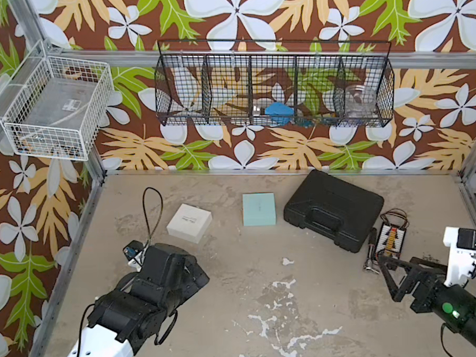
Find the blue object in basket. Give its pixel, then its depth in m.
(279, 113), 0.956 m
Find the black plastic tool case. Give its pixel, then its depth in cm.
(346, 212), 106.4 cm
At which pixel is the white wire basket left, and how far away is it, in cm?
(56, 108), 86.7 cm
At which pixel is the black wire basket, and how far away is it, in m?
(252, 82), 0.990 m
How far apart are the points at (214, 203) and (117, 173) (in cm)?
36.0
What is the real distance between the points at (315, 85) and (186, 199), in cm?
49.6
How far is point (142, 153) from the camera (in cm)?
121.4
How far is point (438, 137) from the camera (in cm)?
116.6
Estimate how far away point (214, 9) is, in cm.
87.2
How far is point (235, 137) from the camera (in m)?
1.17
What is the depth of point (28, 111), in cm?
84.7
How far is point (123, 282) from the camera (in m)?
0.59
